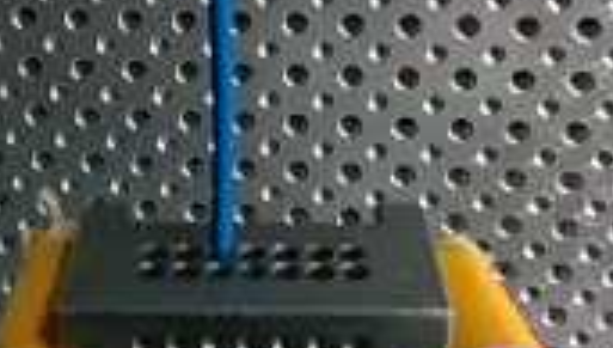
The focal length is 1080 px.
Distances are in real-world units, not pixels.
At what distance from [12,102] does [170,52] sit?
0.219 ft

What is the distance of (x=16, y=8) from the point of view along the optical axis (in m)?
0.387

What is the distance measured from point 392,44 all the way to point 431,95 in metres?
0.024

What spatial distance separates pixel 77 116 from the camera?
16.03 inches

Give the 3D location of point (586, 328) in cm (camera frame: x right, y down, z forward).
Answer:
(10.9, 6.0, 43.6)

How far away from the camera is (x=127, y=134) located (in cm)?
40.9

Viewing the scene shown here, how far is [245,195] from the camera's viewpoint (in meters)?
0.419

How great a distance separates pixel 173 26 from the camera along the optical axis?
1.264ft

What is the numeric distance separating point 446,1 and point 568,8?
0.041m

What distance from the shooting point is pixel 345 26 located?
38.1cm

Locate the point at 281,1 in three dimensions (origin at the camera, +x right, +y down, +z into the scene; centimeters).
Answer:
(-0.9, -6.1, 37.8)

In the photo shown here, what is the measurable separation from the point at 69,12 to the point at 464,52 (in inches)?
5.61

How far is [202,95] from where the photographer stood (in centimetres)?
39.8

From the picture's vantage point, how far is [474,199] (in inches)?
16.19

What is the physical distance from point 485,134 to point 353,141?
48 millimetres

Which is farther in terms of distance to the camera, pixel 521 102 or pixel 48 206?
pixel 48 206

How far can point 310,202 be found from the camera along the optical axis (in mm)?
418

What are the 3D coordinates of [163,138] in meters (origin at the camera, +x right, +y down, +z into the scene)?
(-0.055, -0.014, 0.408)

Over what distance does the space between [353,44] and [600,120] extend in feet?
0.301
